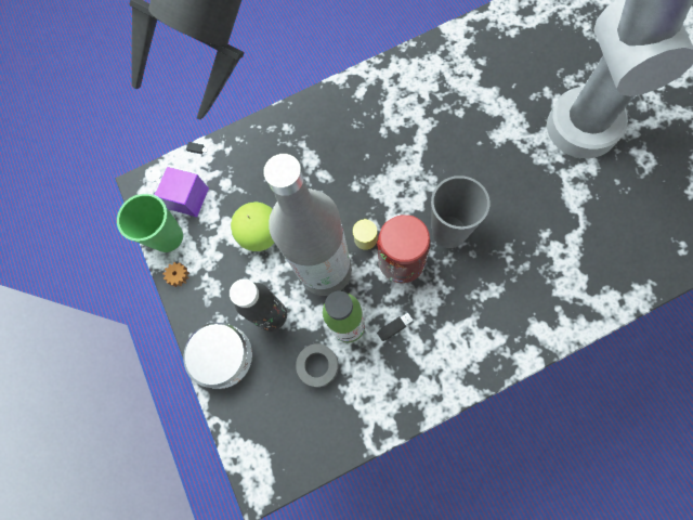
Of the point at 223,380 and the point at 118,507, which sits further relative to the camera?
the point at 118,507

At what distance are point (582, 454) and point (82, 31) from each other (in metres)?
1.981

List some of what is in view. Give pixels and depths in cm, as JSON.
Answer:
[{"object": "jar", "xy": [403, 248], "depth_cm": 57.5}, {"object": "cylinder", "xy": [365, 234], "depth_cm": 65.6}, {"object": "bottle", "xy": [306, 229], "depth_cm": 46.4}]

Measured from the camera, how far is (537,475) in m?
1.129

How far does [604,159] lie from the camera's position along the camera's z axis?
0.698 meters

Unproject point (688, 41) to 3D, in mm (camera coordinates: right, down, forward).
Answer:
(360, -230, 504)

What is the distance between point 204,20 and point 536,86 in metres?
0.523

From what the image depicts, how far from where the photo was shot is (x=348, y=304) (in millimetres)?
517

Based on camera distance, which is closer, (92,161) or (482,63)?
(482,63)

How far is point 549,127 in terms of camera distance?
705 millimetres

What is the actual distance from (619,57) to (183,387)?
3.838ft

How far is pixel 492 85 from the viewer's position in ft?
2.457

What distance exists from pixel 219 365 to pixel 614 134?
0.627m

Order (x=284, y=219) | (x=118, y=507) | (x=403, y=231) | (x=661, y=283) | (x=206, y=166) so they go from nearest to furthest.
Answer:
(x=284, y=219) → (x=403, y=231) → (x=661, y=283) → (x=206, y=166) → (x=118, y=507)

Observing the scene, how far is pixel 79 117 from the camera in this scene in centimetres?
152.9

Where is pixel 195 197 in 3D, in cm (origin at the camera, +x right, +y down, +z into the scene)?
(-22.1, -9.1, 69.9)

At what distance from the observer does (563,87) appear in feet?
2.422

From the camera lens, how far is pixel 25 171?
1485 millimetres
